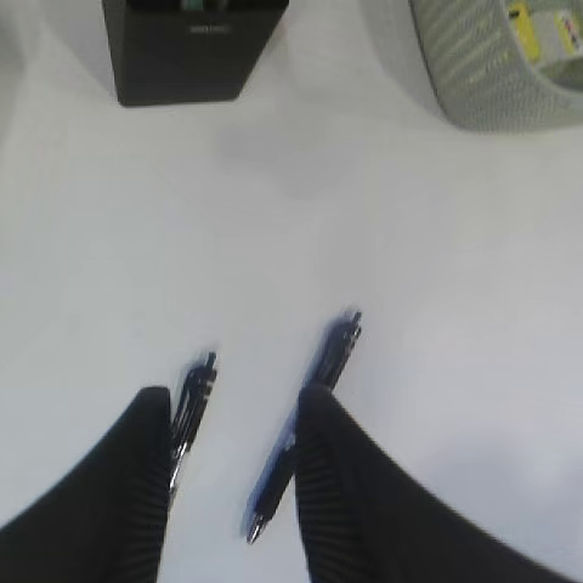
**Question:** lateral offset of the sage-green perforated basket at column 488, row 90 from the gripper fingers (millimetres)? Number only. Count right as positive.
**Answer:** 146

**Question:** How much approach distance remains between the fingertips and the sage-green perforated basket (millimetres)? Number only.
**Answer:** 256

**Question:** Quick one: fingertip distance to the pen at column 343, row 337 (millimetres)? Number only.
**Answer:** 244

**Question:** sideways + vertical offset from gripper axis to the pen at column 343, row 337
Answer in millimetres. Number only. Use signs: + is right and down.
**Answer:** (67, 91)

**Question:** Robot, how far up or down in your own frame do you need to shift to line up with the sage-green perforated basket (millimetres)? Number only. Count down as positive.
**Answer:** -46

